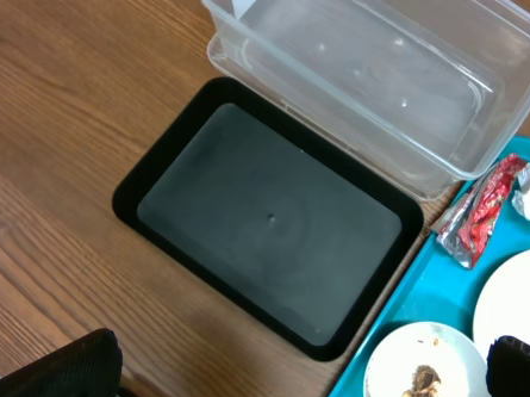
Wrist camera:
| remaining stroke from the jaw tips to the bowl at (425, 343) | 0.218 m |
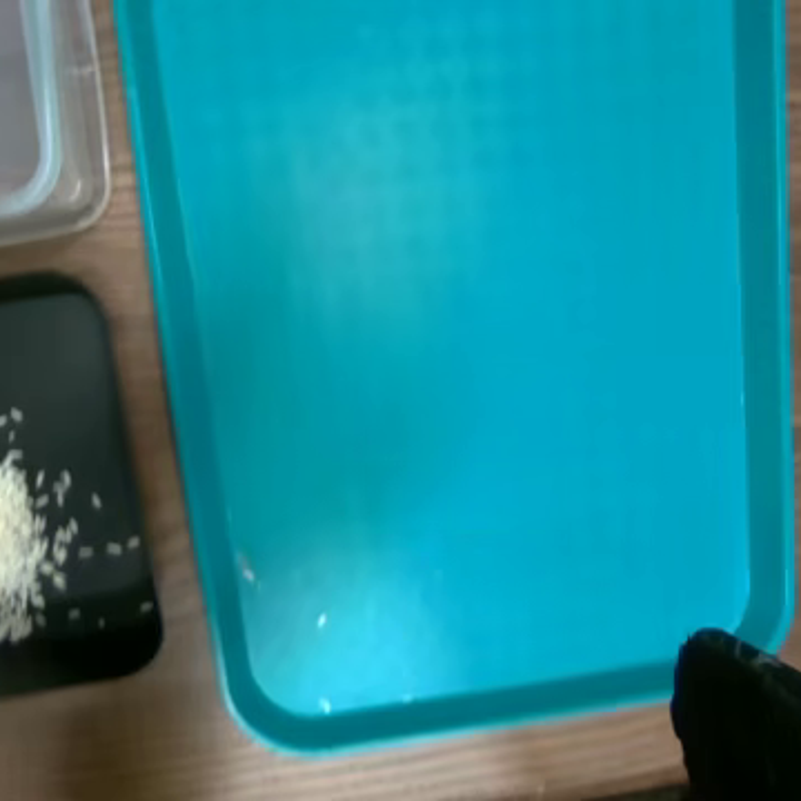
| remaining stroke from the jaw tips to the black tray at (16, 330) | 0.245 m |
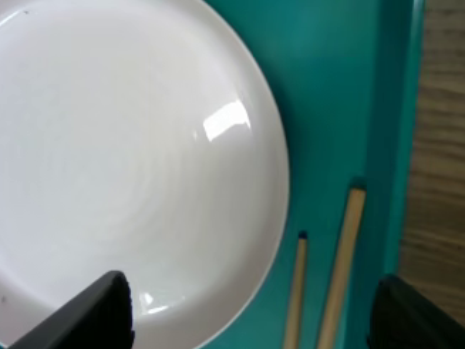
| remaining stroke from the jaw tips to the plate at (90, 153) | 0.119 m |
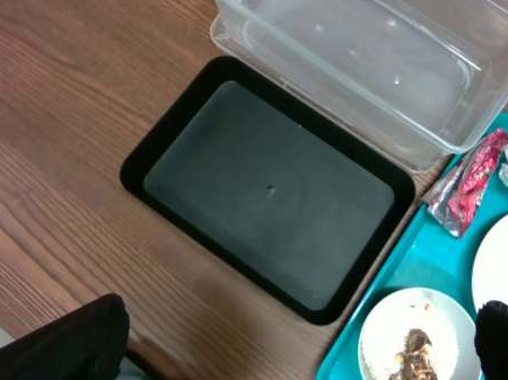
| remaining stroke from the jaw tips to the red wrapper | 0.283 m |
